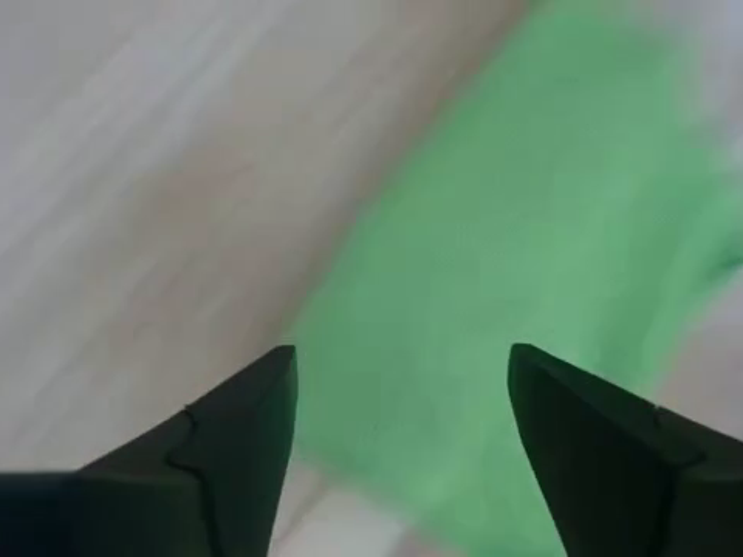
Query: Do we move right or left to line up with the green cloth @ 553,232?
Result: right
Query: If I want the jaws centered on the green cloth @ 553,232 vertically in the wrist view, how far up or down do I go in meters?
Result: 0.004 m up
Query: How far forward is the green cloth @ 553,232, measured from the fingertips along where the gripper points in meters?
Result: 0.105 m
